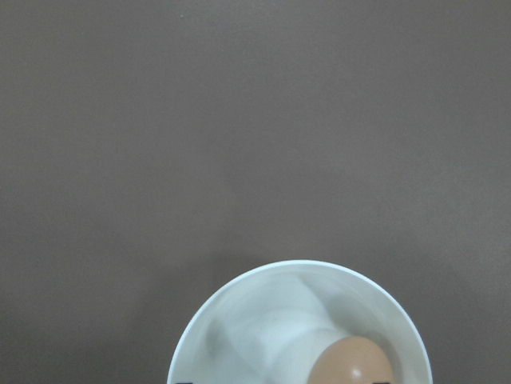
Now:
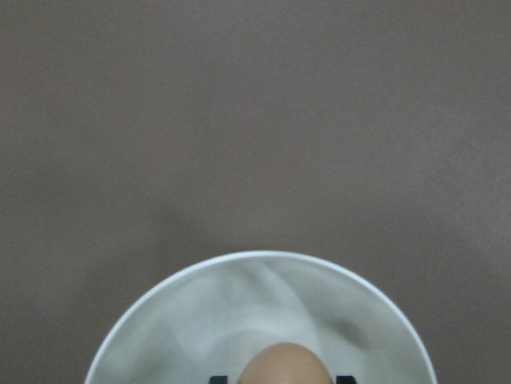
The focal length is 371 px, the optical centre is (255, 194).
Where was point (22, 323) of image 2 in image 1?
[105, 317]
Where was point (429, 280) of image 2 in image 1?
[430, 295]
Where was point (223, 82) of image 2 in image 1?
[273, 135]
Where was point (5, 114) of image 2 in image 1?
[107, 152]
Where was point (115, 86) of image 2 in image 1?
[192, 134]
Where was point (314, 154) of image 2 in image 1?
[341, 192]
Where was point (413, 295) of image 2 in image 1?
[417, 307]
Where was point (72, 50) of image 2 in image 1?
[162, 107]
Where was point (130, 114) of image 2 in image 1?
[202, 155]
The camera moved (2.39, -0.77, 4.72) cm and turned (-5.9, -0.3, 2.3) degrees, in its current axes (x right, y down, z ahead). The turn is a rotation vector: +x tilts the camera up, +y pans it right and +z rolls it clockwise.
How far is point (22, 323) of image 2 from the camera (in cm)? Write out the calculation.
In image 1: (105, 317)
Lens distortion: small
With the camera's turn undone = (105, 317) rotated by (5.9, 0.3, -2.3) degrees = (116, 281)
Parallax in x = 116 - 22 = 94 px
Pixels from centre = 116 - 255 = -139 px
Depth = (focal length * move right - pixels from centre * move ahead) / parallax = (371 * 2.39 - (-139) * 4.72) / 94 = (886.69 - (-656.08)) / 94 = 1542.77 / 94 = 16.4 cm
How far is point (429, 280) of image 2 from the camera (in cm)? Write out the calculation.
In image 1: (430, 295)
Lens distortion: small
With the camera's turn undone = (430, 295) rotated by (5.9, 0.3, -2.3) degrees = (432, 248)
Parallax in y = 248 - 280 = -32 px
Pixels from centre = 248 - 194 = 54 px
Depth = (focal length * move down - pixels from centre * move ahead) / parallax = (371 * (-0.77) - 54 * 4.72) / (-32) = (-285.67 - 254.88) / (-32) = -540.55 / (-32) = 16.9 cm
